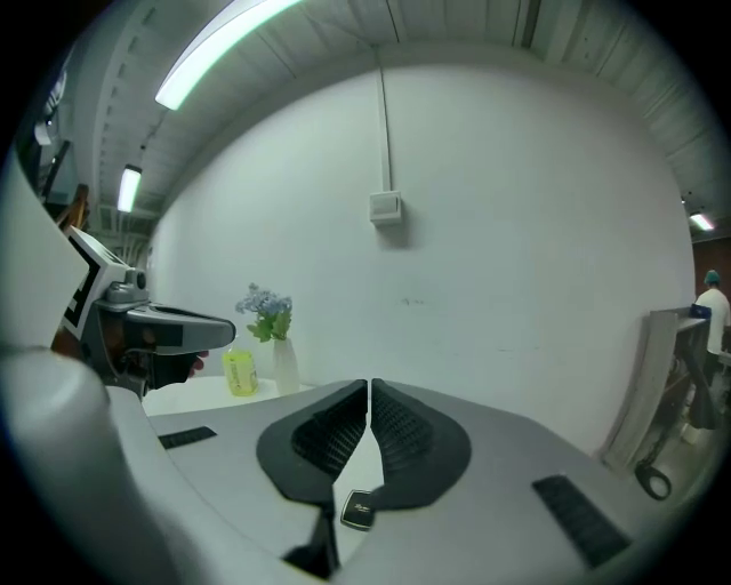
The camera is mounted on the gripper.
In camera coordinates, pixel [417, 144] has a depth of 45.2 cm.
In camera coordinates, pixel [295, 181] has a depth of 59.2 cm.
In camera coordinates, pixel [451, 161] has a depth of 42.6 cm.
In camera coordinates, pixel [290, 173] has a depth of 60.0 cm.
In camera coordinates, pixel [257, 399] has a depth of 46.6 cm.
